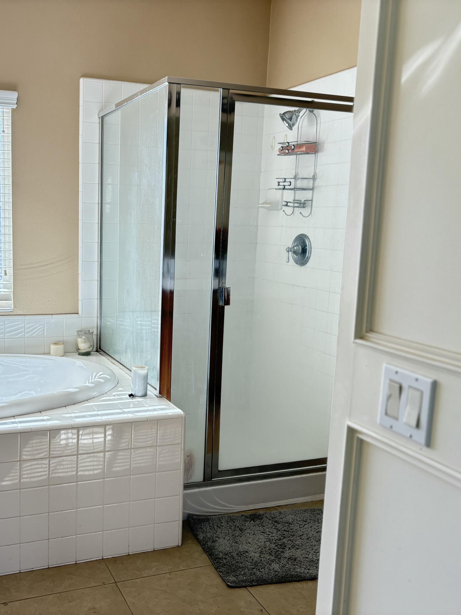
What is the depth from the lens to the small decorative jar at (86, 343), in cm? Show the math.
Opposite edges: (85, 328), (85, 355)
Actual size parallel to the image plane ~ 15.4 cm
Size in pixels = 355 - 328 = 27 px
Focal length ~ 620 px
Distance from the camera = focal length * actual size / size in pixels = 620 * 15.4 / 27 = 353.6 cm
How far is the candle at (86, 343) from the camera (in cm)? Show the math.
Opposite edges: (85, 328), (85, 355)
Actual size parallel to the image plane ~ 15.5 cm
Size in pixels = 355 - 328 = 27 px
Distance from the camera = focal length * actual size / size in pixels = 620 * 15.5 / 27 = 355.9 cm
